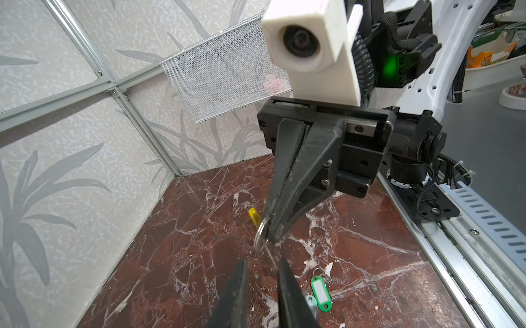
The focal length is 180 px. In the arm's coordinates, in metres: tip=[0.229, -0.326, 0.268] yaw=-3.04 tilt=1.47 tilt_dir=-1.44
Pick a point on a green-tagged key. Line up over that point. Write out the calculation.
Green-tagged key: at (322, 295)
Spot straight below the gripper: below the picture
Offset right in the picture ≈ 0.012 m
Offset up in the picture ≈ 0.089 m
Picture right, in the arm's axes = (cos(yaw), sin(yaw)) = (cos(-3.04), sin(-3.04)) = (-0.995, -0.101)
Picture up, in the arm's axes = (-sin(yaw), cos(yaw)) = (0.101, -0.995)
Move = offset right × picture right + offset up × picture up = 0.012 × (-0.995, -0.101) + 0.089 × (0.101, -0.995) = (-0.003, -0.090) m
Target = tip + move = (0.229, -0.326) + (-0.003, -0.090) = (0.226, -0.416) m
Distance to move = √((-0.003)² + (-0.090)²) = 0.090 m
Lined up already (within 0.02 m)? 0.090 ≥ 0.02, so no
